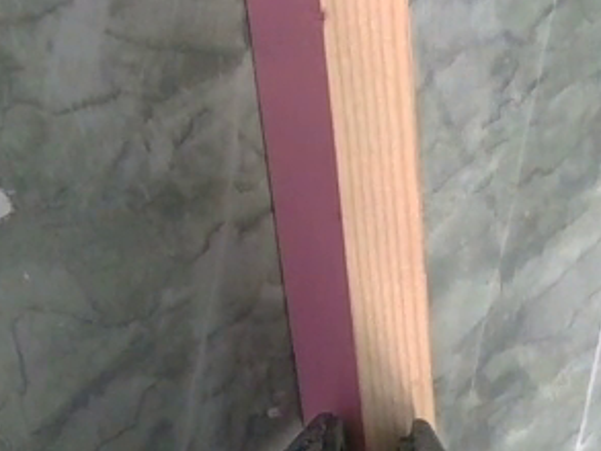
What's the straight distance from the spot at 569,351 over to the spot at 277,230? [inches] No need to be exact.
3 inches.
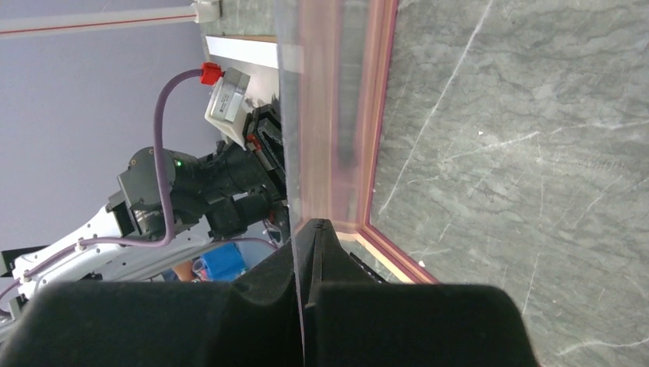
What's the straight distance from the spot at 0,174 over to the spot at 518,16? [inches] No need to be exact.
36 inches.
